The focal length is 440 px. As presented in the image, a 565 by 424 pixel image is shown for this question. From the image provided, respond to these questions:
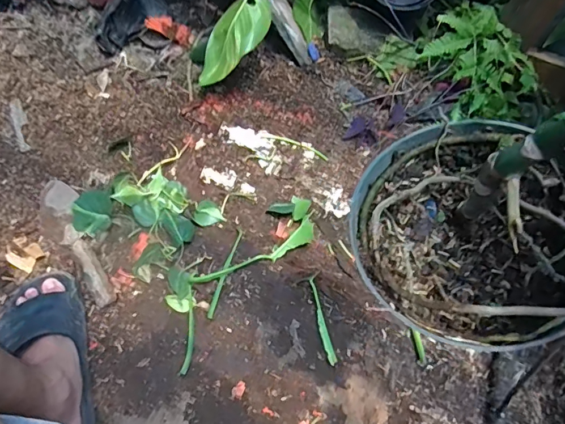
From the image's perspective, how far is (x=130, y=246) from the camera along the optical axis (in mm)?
763

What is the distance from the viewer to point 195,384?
67.1 centimetres

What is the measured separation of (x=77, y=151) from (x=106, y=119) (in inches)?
3.56

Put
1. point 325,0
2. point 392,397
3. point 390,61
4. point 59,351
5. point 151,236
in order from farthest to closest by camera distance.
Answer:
1. point 325,0
2. point 390,61
3. point 151,236
4. point 392,397
5. point 59,351

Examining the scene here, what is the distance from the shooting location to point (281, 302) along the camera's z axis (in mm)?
740

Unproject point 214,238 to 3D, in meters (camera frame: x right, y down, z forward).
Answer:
(-0.121, 0.048, 0.777)

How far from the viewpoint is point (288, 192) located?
2.722 feet

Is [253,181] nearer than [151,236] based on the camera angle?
No

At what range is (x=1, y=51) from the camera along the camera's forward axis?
923 millimetres

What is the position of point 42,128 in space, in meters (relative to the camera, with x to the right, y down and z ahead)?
(-0.477, -0.167, 0.867)

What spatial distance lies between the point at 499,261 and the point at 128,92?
0.826 metres

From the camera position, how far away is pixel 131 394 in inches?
25.63

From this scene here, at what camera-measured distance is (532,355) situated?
0.742 m

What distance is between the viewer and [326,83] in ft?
3.126

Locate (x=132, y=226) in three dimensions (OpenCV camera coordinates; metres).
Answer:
(-0.272, 0.026, 0.789)

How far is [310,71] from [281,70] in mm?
64

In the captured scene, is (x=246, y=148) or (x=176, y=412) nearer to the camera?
(x=176, y=412)

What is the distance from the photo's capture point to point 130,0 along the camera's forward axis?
2.971 ft

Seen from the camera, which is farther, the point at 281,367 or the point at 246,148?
the point at 246,148

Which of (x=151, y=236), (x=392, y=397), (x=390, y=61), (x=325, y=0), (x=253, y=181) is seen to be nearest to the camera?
(x=392, y=397)

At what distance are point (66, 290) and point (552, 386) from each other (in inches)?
32.02

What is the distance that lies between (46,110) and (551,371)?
3.488ft

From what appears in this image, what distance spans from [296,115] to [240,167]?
0.170 metres
